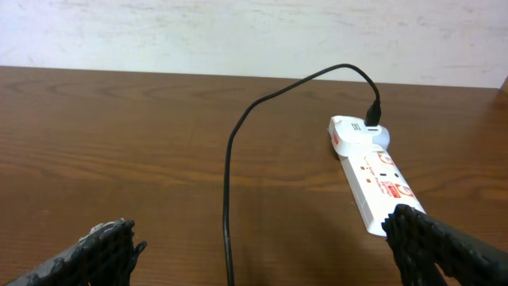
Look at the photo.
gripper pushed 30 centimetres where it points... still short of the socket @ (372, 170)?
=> no
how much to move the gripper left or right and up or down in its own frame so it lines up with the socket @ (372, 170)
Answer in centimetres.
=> right: 14.1, then down: 8.5
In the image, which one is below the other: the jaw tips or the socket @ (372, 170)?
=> the jaw tips
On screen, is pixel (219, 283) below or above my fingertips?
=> below
